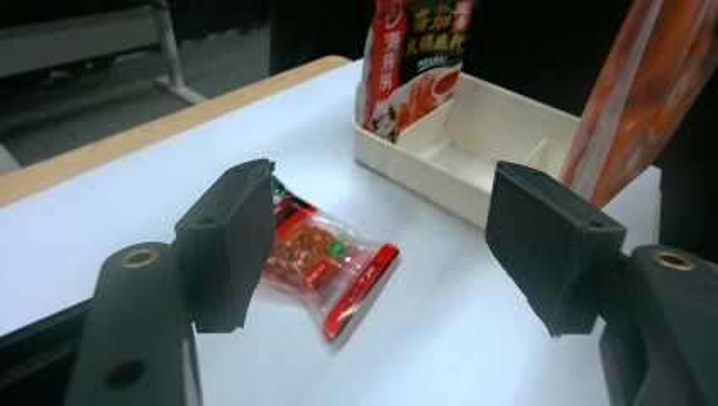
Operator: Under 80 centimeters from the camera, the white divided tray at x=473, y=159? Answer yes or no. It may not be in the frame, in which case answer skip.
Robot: Yes
